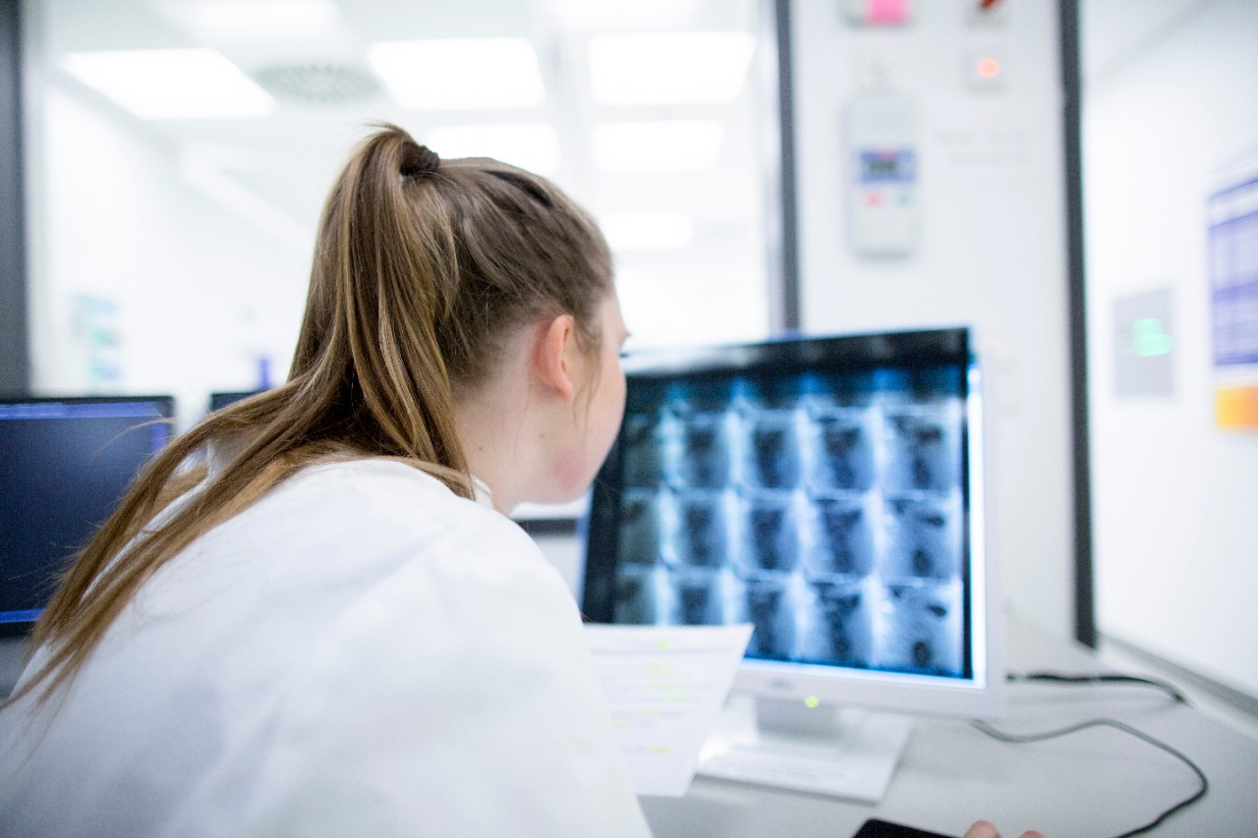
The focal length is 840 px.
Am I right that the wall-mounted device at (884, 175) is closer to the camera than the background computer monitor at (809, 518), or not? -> No
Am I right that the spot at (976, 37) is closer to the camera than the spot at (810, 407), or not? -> No
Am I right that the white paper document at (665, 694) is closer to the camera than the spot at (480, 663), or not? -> No
